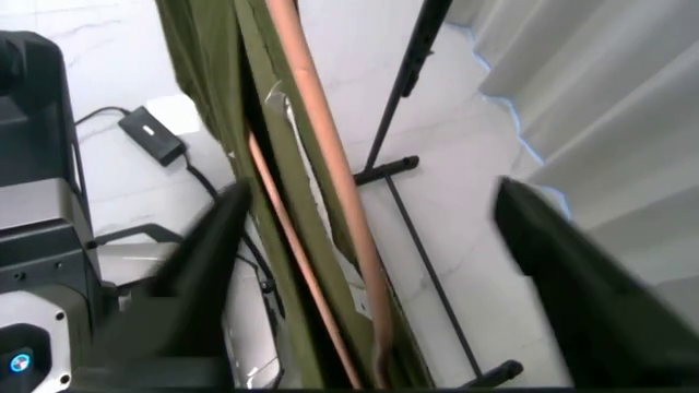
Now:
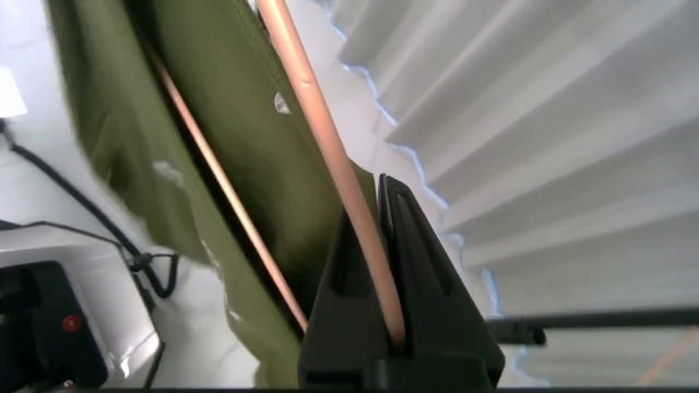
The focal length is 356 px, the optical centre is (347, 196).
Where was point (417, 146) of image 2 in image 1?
[567, 190]
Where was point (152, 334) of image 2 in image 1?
[274, 359]
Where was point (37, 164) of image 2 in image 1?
[203, 182]
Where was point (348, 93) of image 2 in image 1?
[488, 126]
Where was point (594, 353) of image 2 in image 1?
out of view
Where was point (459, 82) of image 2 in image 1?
[634, 120]
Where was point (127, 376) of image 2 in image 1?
out of view
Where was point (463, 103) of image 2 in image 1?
[638, 144]
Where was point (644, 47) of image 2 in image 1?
out of view
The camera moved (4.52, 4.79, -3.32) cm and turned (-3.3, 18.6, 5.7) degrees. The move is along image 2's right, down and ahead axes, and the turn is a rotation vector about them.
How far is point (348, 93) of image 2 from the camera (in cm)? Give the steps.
In image 1: (488, 126)
Lens distortion: small
With the camera's turn undone = (488, 126) rotated by (3.3, -18.6, -5.7) degrees = (359, 102)
Disparity in x = 359 - 348 = 11 px
Pixels from centre = 359 - 347 = 12 px
Depth = (focal length × move right - pixels from centre × move ahead) / disparity = (356 × 4.52 - 12 × (-3.32)) / 11 = (1609.12 - (-39.84)) / 11 = 1648.96 / 11 = 149.9 cm
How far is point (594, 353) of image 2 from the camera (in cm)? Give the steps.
In image 1: out of view, so can't triangulate
Depth by eye ≈ 112.8 cm
